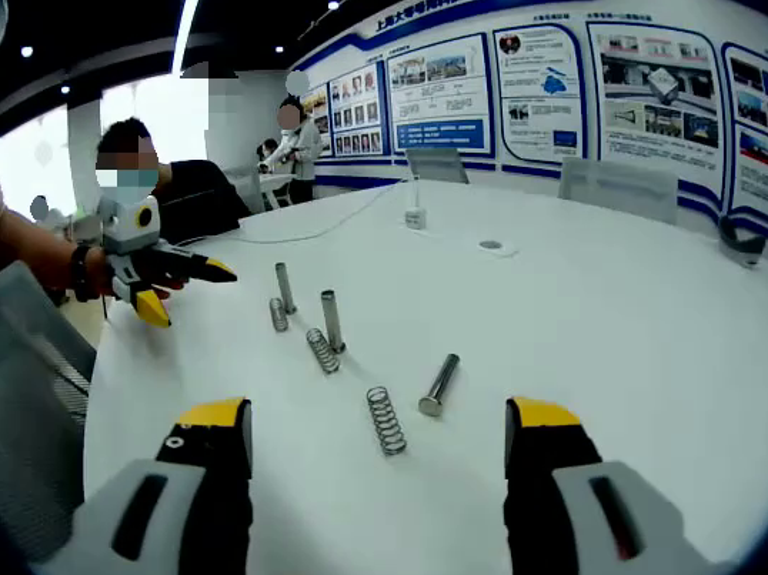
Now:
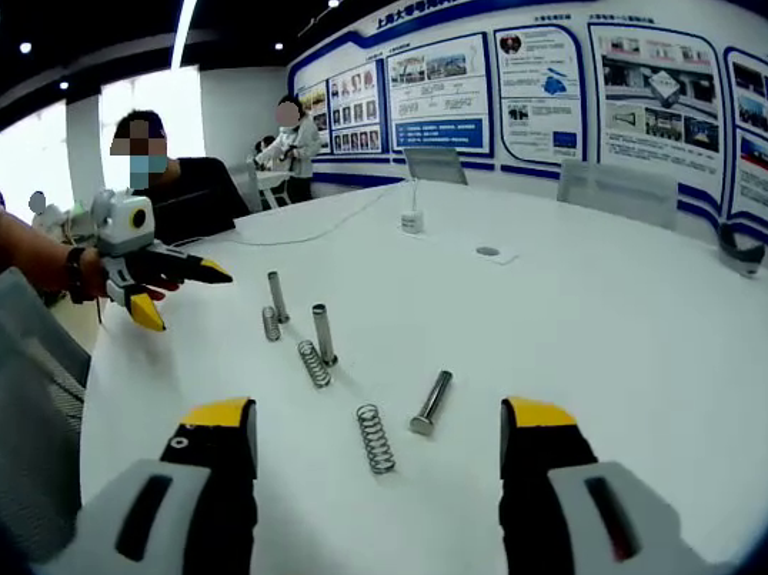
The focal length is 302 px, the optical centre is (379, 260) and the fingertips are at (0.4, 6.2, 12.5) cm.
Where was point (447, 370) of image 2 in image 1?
[454, 353]
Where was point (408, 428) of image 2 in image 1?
[417, 409]
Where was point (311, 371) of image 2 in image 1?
[320, 358]
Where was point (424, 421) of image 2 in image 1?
[433, 401]
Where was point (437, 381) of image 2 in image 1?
[445, 364]
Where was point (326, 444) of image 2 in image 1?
[334, 428]
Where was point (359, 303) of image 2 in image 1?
[363, 295]
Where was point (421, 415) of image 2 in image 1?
[430, 396]
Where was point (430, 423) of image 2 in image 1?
[439, 403]
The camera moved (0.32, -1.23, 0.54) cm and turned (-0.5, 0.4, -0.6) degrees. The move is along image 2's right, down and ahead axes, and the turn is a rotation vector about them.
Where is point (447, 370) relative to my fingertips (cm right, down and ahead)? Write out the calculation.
In image 1: (454, 353)
Lens distortion: too large to triangulate
Estimated depth ≈ 23.7 cm
Right of the camera ≈ 5.7 cm
Down from the camera ≈ 9.2 cm
Offset = (right, down, depth) - fingertips = (5.7, 9.2, 23.7) - (0.4, 6.2, 12.5) = (5.3, 3.0, 11.2) cm
Between the fingers? no
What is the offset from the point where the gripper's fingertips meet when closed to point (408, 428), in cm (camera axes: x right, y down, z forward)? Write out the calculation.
In image 1: (417, 409)
Lens distortion: too large to triangulate
Estimated depth ≈ 18.5 cm
Right of the camera ≈ 2.1 cm
Down from the camera ≈ 11.6 cm
Offset = (right, down, depth) - fingertips = (2.1, 11.6, 18.5) - (0.4, 6.2, 12.5) = (1.7, 5.4, 6.0) cm
Between the fingers? no
